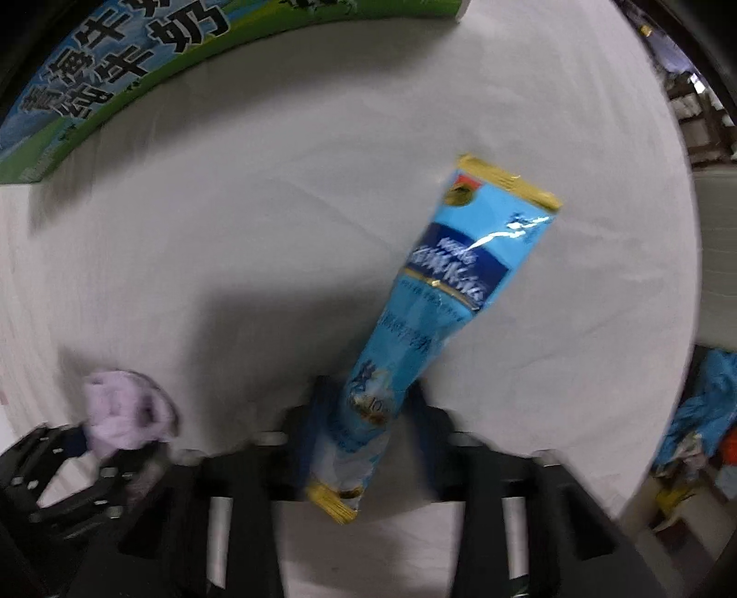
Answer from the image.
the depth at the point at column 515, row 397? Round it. About 0.15 metres.
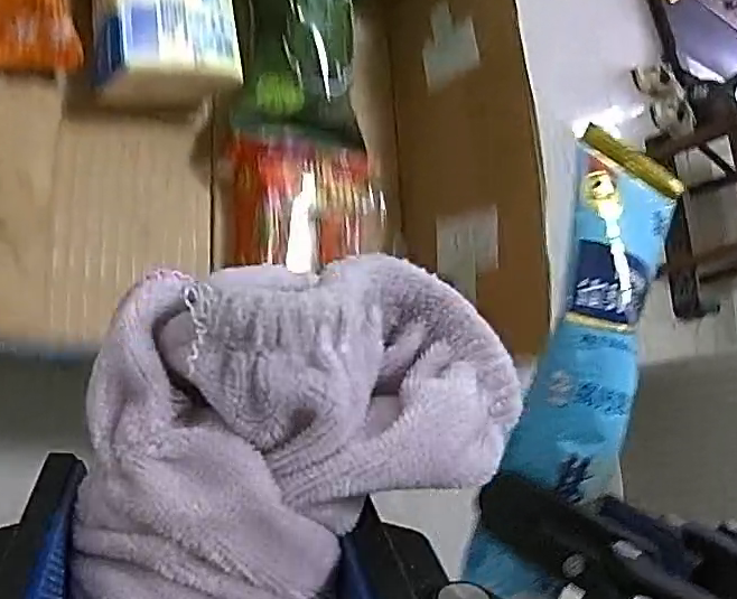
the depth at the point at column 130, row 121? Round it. About 0.30 metres.
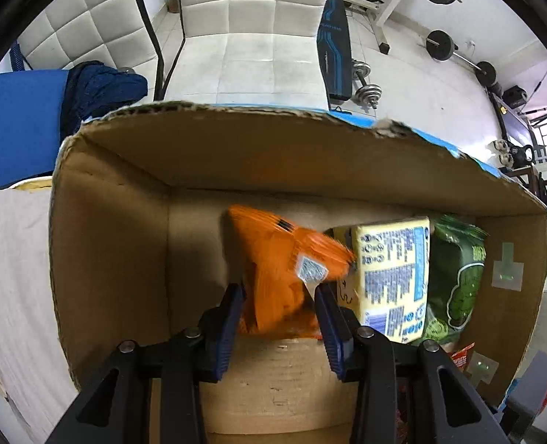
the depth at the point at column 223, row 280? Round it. About 0.16 metres.
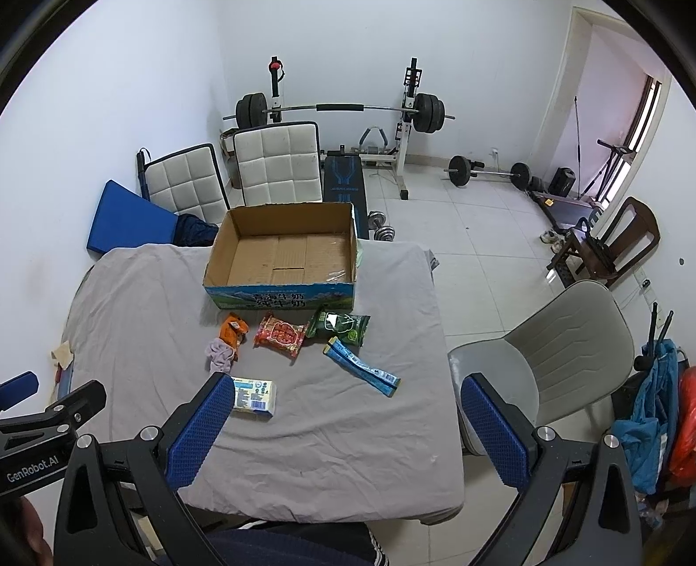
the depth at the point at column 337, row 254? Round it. About 0.87 metres.
